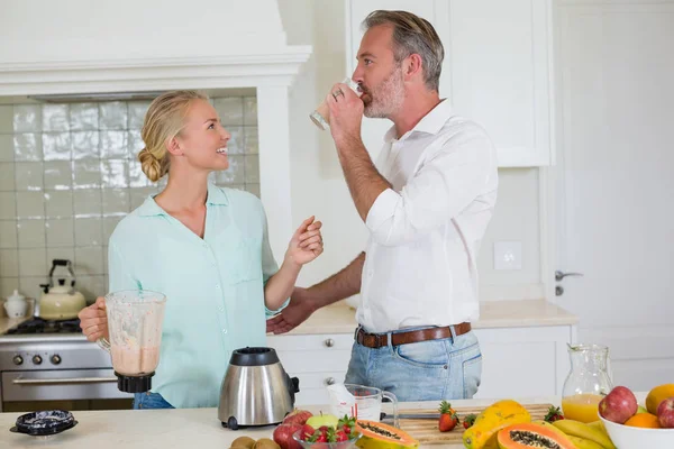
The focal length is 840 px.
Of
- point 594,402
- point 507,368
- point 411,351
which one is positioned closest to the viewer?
point 594,402

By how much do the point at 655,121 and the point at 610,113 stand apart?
0.77ft

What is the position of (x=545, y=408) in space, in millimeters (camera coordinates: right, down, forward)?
(476, 420, 1918)

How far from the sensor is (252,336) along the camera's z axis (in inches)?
91.3

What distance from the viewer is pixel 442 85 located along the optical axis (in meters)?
3.55

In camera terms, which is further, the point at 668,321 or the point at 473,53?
the point at 668,321

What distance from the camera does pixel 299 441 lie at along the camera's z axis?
1570mm

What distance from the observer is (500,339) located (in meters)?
3.42

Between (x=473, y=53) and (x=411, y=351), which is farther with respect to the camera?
(x=473, y=53)

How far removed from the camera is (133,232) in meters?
2.25

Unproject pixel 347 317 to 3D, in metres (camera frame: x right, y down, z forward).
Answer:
(0.05, 0.40, 3.58)

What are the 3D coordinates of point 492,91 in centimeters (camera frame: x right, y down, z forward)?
(66, -56, 356)

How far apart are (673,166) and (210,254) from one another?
280 centimetres

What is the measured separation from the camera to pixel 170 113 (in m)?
2.35

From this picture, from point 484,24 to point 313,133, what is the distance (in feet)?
3.09

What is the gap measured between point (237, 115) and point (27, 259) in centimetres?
122

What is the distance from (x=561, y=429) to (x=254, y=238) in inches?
41.9

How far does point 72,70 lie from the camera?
340 cm

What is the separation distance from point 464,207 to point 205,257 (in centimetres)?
70

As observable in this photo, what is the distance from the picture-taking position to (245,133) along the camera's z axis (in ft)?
13.1

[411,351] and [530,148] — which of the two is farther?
[530,148]

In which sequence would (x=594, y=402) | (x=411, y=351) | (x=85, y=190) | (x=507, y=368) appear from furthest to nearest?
(x=85, y=190) → (x=507, y=368) → (x=411, y=351) → (x=594, y=402)

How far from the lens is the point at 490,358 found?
3.41 meters
